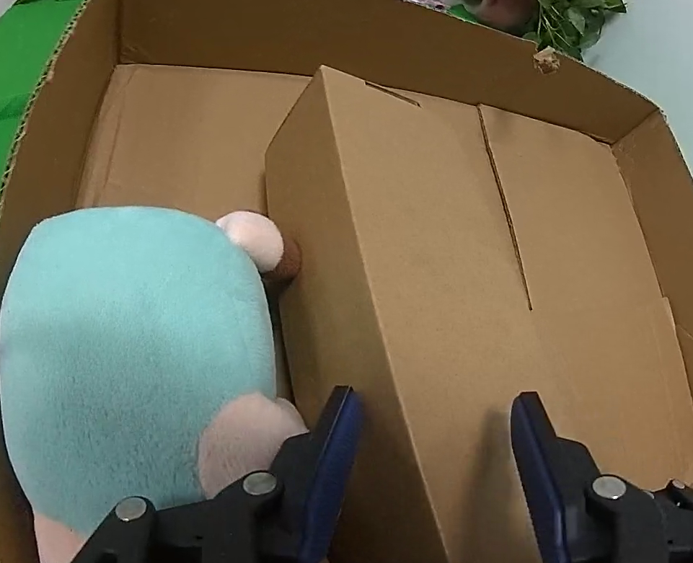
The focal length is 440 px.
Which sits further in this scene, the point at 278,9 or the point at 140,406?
the point at 278,9

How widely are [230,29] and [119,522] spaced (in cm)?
26.9

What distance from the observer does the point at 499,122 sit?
0.336 metres

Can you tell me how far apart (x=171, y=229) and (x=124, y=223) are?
1.5cm

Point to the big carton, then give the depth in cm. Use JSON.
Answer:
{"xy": [671, 159], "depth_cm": 32.9}

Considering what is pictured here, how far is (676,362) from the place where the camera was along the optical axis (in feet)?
1.019

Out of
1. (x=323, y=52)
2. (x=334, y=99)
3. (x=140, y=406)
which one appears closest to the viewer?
(x=140, y=406)

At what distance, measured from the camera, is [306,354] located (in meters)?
0.162

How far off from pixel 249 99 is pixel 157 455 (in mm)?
235

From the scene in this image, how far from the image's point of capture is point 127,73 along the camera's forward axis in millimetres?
243

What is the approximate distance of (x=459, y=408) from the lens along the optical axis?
0.130 meters

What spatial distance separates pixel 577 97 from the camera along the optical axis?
1.089 feet

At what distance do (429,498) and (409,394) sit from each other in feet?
0.100

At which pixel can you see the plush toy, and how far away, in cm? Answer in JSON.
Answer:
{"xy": [137, 348], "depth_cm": 10.0}

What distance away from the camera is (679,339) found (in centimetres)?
32.0

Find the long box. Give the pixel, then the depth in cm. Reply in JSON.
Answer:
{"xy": [434, 246], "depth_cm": 16.6}

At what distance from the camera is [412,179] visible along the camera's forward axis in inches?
7.14

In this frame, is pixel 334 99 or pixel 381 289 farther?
pixel 334 99

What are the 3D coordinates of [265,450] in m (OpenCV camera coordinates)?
(-0.021, 0.042, 0.104)

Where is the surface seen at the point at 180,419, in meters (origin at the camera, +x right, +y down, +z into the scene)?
(-0.041, 0.032, 0.098)
